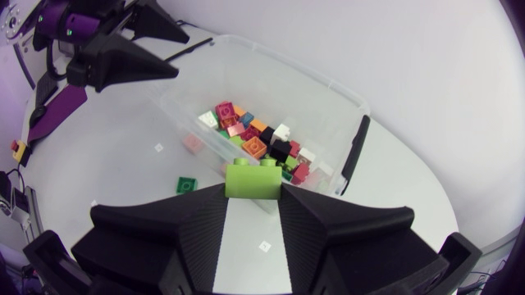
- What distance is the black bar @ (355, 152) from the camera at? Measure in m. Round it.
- About 0.17 m from the camera.
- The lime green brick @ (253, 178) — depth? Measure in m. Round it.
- 0.10 m.
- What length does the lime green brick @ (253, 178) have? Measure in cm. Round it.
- Roughly 3 cm.
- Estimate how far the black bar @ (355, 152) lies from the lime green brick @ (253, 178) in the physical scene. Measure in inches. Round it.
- Straight line: 5 in.
